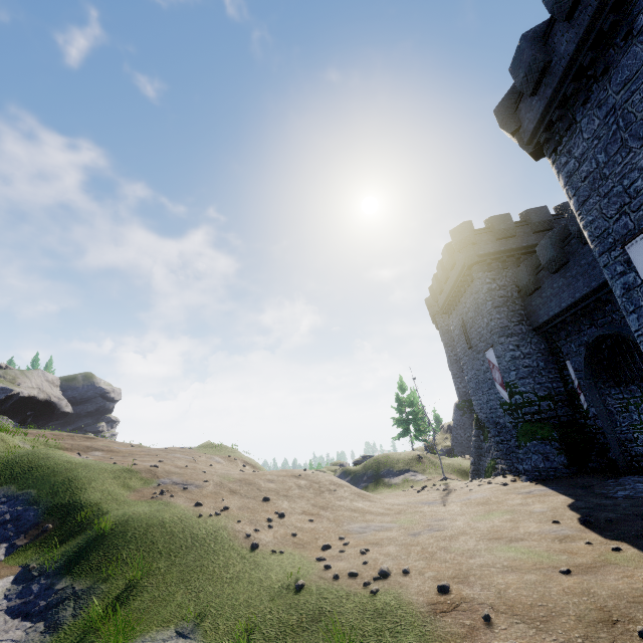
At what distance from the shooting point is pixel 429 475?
26953 millimetres

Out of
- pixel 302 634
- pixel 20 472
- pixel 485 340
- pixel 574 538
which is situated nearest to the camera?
pixel 302 634

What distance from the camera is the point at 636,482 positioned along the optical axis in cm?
1395

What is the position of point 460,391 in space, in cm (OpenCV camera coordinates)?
(2087, 1047, 4822)

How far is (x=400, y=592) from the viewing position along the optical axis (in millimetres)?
7270

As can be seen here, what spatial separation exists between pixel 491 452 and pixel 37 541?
87.5 ft

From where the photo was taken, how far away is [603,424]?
1670 cm

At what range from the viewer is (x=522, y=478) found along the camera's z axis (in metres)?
18.4

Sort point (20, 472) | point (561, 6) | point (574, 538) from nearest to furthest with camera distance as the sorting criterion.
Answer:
point (574, 538) < point (561, 6) < point (20, 472)

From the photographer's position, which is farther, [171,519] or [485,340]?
[485,340]

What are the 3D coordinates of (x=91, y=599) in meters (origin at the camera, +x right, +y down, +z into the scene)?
(-6.05, 7.32, 8.48)

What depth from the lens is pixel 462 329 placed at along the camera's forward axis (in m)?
28.0

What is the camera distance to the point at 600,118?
425 inches

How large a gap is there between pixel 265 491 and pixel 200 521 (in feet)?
14.9

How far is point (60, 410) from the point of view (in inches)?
2493

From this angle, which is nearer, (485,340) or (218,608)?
(218,608)

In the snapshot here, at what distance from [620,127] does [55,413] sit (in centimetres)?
8392

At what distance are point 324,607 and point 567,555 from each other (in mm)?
6013

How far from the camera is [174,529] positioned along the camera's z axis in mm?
11203

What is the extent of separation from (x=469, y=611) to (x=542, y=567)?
246cm

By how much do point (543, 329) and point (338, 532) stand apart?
17.4m

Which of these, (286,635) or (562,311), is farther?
(562,311)

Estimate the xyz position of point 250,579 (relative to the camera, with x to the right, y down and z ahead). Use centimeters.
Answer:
(-195, 709, 884)
